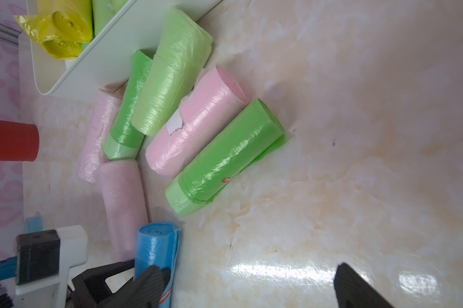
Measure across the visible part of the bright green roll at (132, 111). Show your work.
Real size ≈ 14.1 cm
Opposite edges: (117, 159), (150, 58)
Size in pixels = √((150 − 117)² + (159 − 58)²) = 106 px
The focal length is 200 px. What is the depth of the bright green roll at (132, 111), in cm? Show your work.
Distance from the camera = focal length × real size ÷ size in pixels = 200 × 14.1 ÷ 106 = 26.6 cm
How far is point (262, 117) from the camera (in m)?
0.18
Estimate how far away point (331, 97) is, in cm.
18.7
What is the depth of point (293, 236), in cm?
20.3
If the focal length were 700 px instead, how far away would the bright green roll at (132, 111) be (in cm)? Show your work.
Distance from the camera = focal length × real size ÷ size in pixels = 700 × 14.1 ÷ 106 = 93.1 cm
